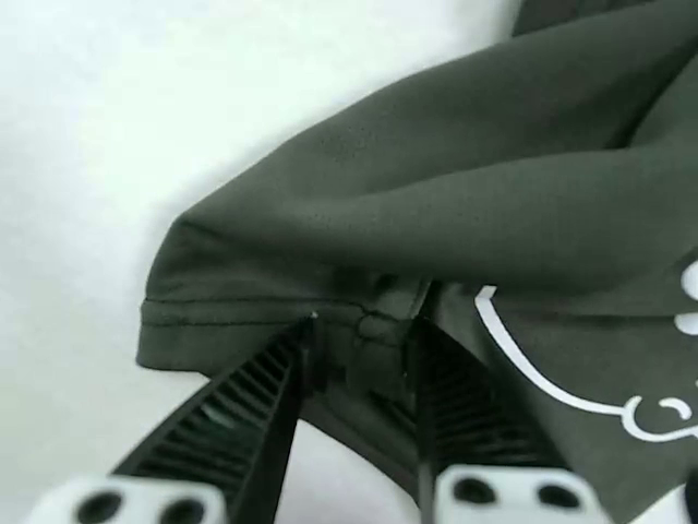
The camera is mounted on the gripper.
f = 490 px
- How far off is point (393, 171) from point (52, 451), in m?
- 0.159 m.
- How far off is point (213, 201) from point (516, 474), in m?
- 0.095 m.
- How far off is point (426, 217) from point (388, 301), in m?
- 0.031 m.
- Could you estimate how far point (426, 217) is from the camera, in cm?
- 11.4 cm.
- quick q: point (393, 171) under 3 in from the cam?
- No.
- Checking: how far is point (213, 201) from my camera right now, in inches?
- 5.1 in.
